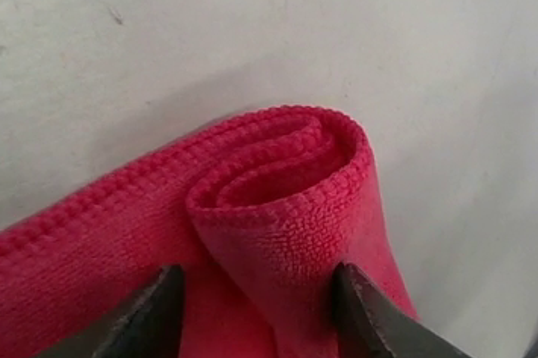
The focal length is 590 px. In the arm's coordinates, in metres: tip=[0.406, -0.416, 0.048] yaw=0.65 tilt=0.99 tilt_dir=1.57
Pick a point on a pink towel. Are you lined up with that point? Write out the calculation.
Pink towel: pixel (247, 243)
Going straight down, the gripper lands at: (260, 270)
Offset right in the picture ≈ -0.003 m
Offset up in the picture ≈ 0.007 m
Picture right, in the arm's axes = (cos(yaw), sin(yaw)) = (cos(0.65), sin(0.65)) = (0.796, 0.605)
Picture up, in the arm's axes = (-sin(yaw), cos(yaw)) = (-0.605, 0.796)
Move = offset right * picture right + offset up * picture up = -0.003 * (0.796, 0.605) + 0.007 * (-0.605, 0.796) = (-0.007, 0.004) m
New position = tip + move = (0.406, -0.416) + (-0.007, 0.004) = (0.399, -0.412) m
Distance to move = sqrt((-0.007)^2 + 0.004^2) = 0.008 m
Lined up (within 0.02 m)? 0.008 < 0.02, so yes
